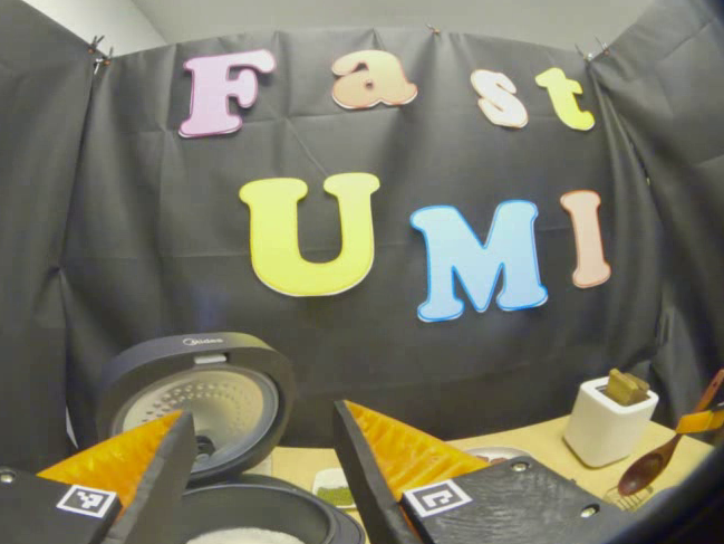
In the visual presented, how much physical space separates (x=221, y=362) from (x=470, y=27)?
3022 millimetres

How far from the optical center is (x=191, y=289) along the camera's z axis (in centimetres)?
79.0

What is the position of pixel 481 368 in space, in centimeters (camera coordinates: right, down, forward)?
(31.6, 27.6, 85.0)

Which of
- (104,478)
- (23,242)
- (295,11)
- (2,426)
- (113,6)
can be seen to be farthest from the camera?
(295,11)

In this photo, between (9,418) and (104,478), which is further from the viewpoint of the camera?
(9,418)

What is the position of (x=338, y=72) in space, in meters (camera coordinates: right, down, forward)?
(-0.033, -0.670, 0.914)

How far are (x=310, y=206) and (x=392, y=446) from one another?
783 mm

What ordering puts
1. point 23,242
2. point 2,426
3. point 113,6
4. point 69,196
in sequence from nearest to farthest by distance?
point 2,426 < point 23,242 < point 69,196 < point 113,6

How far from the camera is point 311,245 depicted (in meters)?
0.838

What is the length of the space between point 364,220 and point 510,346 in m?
0.530

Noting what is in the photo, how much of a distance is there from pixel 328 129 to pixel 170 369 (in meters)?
0.816

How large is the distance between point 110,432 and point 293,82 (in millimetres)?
1050

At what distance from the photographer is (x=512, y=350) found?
0.861 metres

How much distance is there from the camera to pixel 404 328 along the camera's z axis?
843mm

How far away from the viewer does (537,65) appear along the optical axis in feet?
3.306

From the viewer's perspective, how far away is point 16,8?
1.200ft

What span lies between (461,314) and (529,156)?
0.550 meters

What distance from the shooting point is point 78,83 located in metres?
0.755

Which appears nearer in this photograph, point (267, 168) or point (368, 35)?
point (267, 168)

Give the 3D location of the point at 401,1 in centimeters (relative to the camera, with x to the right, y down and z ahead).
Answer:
(47.3, -215.2, 189.0)

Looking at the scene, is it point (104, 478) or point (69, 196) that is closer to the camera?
point (104, 478)

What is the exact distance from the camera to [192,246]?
80.1 centimetres

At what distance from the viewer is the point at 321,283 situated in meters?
0.819
